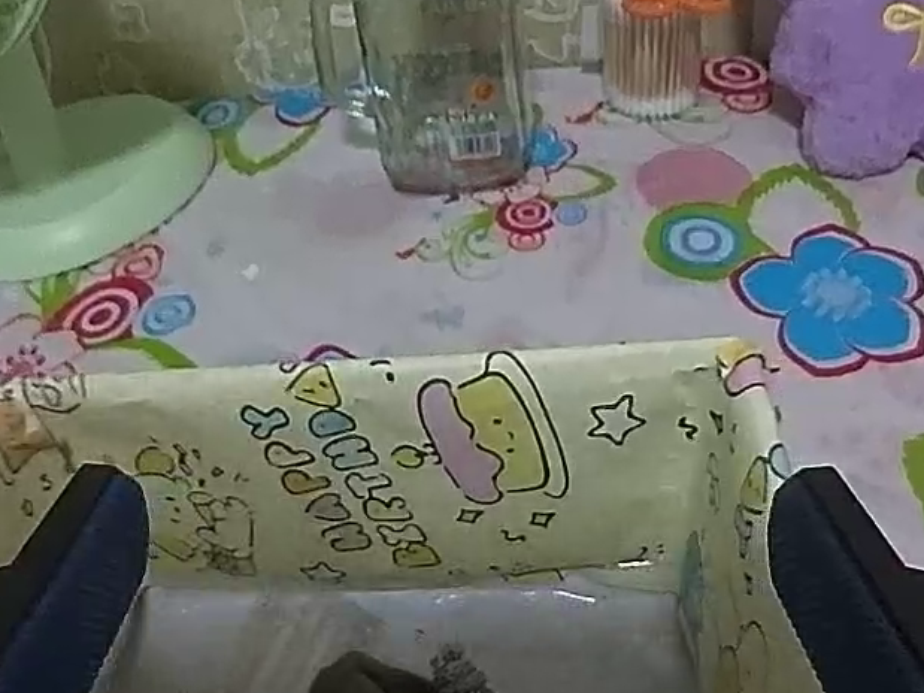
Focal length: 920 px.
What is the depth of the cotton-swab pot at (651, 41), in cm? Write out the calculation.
True size ≈ 5.4 cm
Opposite edges: (600, 41), (700, 41)
Size in the image = 700 − 600 = 100 px
Depth = focal length × true size ÷ size in the image = 920 × 5.4 ÷ 100 = 49.7 cm
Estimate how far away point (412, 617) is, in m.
0.25
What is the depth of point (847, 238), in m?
0.39
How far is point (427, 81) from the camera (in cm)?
41.4
